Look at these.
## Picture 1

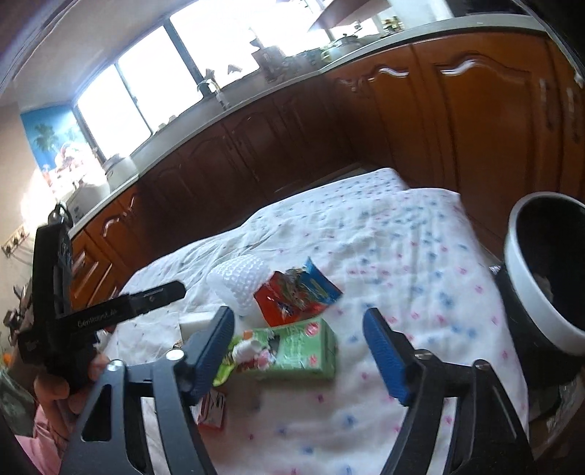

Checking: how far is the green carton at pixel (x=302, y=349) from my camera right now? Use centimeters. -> approximately 17.1 cm
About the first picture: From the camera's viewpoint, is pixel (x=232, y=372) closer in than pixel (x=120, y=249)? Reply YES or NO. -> YES
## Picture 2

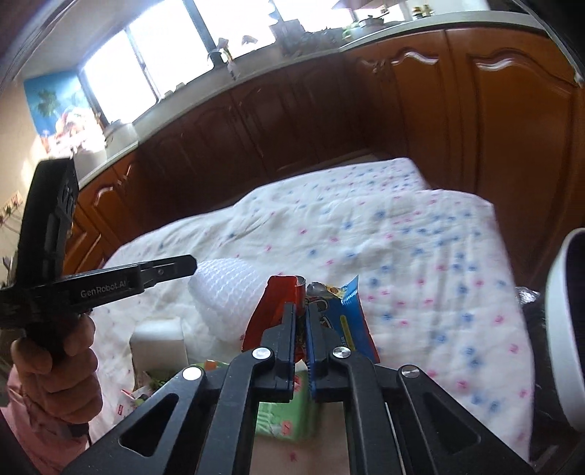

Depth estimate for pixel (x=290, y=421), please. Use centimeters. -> approximately 10.1 cm
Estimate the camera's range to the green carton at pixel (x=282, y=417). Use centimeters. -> approximately 10.4 cm
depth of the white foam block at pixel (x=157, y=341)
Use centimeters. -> approximately 14.3 cm
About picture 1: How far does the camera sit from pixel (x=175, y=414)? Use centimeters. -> approximately 4.4 cm
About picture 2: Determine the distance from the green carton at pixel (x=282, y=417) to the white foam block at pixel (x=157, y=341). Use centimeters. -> approximately 11.1 cm
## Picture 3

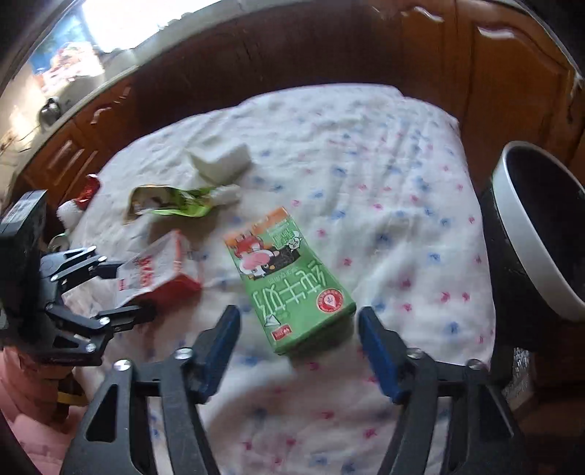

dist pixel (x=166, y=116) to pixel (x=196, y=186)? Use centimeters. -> approximately 152.4 cm
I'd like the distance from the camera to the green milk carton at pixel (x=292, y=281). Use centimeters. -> approximately 11.5 cm
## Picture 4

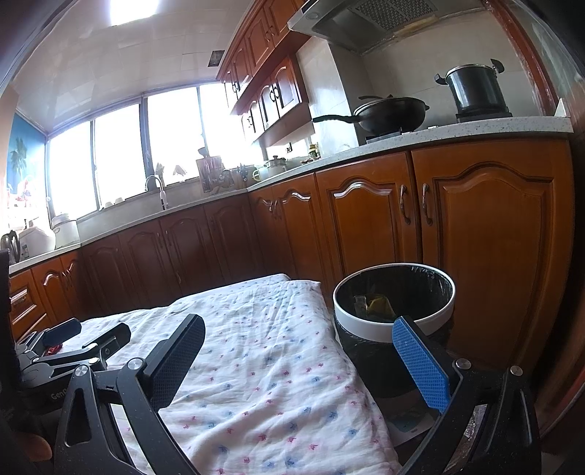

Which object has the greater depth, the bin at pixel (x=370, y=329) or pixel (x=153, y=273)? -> pixel (x=153, y=273)
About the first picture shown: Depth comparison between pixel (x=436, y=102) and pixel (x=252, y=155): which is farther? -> pixel (x=252, y=155)
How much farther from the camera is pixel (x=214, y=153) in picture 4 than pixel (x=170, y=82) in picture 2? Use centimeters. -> 74.4 cm
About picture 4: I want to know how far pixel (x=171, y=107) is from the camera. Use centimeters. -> approximately 182.5 cm
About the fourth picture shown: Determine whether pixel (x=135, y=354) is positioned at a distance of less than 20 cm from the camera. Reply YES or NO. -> NO
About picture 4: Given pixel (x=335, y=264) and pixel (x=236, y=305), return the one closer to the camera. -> pixel (x=236, y=305)
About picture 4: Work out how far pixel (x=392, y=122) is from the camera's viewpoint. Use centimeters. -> approximately 71.0 cm
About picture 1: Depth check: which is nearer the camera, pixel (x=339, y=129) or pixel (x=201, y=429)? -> pixel (x=201, y=429)
